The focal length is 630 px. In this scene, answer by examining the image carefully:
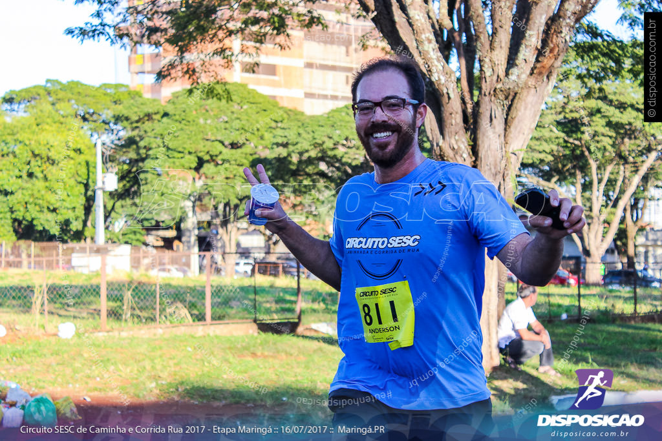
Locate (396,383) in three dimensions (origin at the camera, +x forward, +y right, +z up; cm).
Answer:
(197, 20, -51)

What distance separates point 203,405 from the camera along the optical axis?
665 cm

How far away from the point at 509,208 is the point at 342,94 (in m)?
44.6

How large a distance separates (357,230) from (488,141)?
209 inches

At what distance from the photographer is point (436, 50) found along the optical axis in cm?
688

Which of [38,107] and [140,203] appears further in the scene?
[38,107]

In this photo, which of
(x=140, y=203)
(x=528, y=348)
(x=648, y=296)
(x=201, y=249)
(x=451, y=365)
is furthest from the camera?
(x=201, y=249)

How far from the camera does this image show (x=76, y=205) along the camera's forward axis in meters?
27.0

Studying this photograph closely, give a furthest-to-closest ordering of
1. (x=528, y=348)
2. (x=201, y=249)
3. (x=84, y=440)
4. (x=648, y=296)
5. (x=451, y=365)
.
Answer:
(x=201, y=249), (x=648, y=296), (x=528, y=348), (x=84, y=440), (x=451, y=365)

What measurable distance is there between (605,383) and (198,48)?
863 cm

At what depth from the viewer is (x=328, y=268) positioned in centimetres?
242

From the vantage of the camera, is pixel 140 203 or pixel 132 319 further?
pixel 140 203

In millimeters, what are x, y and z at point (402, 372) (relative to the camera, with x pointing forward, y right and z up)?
(1987, 224, -476)

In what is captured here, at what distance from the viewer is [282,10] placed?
389 inches

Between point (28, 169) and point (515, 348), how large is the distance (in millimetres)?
20565

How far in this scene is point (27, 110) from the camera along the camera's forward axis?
2883 centimetres

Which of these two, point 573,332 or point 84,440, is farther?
point 573,332

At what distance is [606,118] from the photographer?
68.7ft

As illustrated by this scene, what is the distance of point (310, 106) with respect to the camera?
1816 inches

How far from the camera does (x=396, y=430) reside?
1890 mm

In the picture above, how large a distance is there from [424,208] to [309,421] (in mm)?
4538

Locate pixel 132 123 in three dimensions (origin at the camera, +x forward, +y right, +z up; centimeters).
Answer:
(2989, -934, 457)

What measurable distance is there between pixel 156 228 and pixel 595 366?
104 ft
